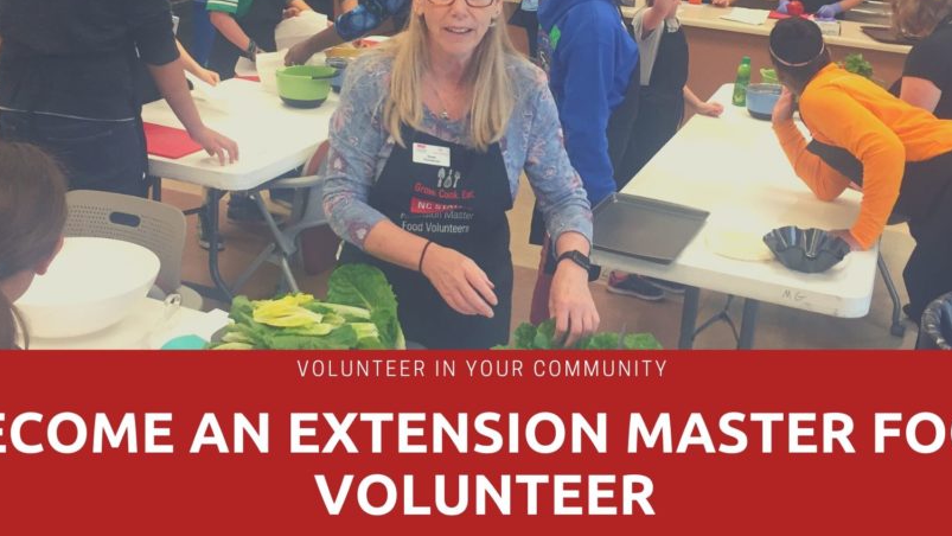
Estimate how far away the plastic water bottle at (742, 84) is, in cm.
414.1
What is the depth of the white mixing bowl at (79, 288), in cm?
201.4
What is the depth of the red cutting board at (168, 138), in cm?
306.6
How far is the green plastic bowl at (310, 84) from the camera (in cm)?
355.5
